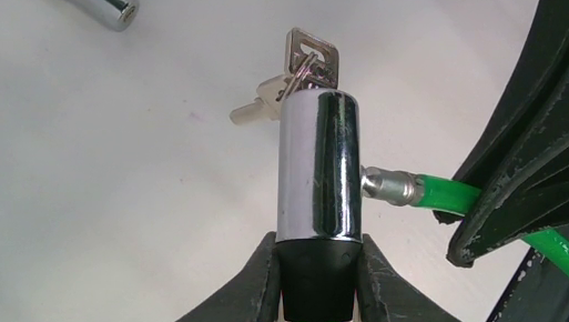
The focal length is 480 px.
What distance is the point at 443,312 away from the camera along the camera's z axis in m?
0.079

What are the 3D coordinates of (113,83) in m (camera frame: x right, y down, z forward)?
(-0.107, -0.048, 0.314)

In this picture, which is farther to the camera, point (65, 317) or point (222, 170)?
point (222, 170)

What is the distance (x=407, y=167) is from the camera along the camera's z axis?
368 millimetres

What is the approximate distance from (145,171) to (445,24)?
0.296 meters

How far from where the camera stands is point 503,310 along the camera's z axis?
355 mm

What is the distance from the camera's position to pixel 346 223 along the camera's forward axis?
0.115 metres

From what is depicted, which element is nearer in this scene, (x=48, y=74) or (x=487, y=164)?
(x=487, y=164)

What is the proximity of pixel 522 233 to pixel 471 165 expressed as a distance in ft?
0.114

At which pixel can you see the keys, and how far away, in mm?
(303, 67), 138 mm

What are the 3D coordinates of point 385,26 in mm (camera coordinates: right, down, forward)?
(87, -114, 405)

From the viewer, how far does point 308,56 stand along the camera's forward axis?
0.140 metres

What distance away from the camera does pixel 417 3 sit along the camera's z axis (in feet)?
1.397

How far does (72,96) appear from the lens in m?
0.303

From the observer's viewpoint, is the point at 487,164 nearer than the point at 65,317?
Yes

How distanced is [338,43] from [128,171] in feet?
0.625

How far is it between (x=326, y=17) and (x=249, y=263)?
0.310 m

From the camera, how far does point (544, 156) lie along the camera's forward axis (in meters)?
0.148
